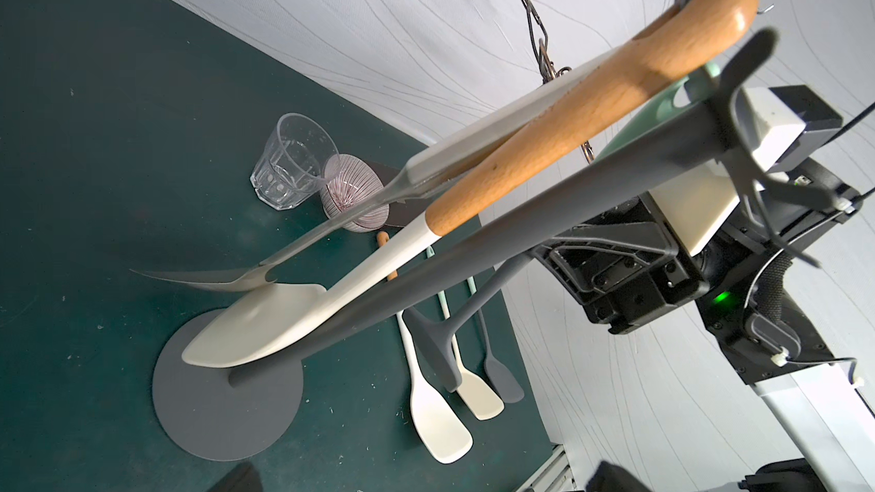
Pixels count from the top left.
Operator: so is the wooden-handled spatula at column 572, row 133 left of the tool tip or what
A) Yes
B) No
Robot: B) No
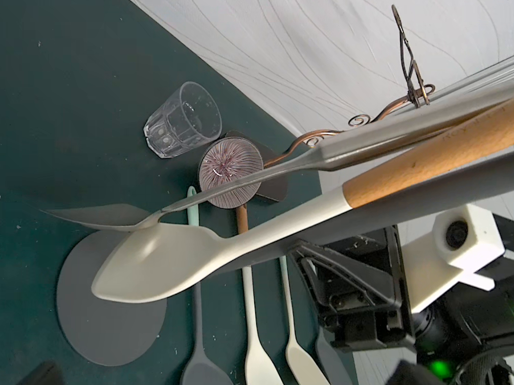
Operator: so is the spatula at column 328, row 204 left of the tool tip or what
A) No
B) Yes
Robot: A) No
